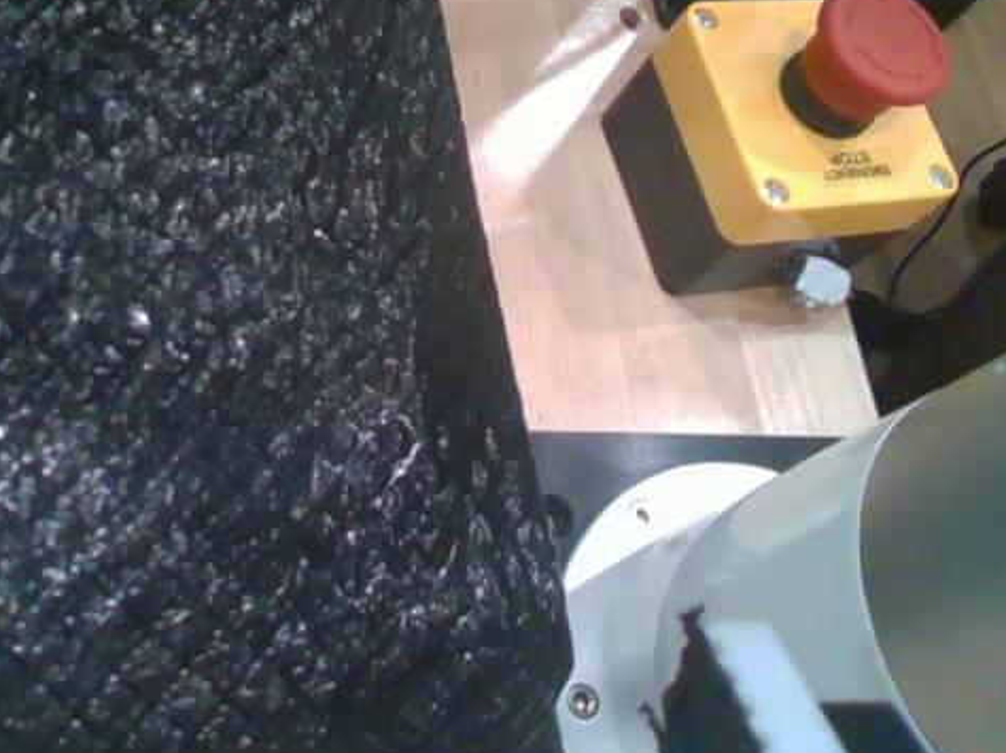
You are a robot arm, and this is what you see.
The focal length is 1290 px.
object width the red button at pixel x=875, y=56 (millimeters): 35
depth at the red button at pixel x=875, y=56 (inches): 13.4
